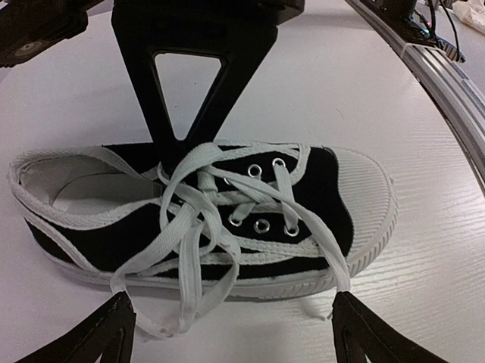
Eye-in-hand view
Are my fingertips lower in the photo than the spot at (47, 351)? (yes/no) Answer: no
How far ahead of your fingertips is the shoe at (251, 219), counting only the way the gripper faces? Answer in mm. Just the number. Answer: 51
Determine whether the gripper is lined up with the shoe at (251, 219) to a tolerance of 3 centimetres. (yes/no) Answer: yes
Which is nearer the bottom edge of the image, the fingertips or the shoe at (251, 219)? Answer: the fingertips
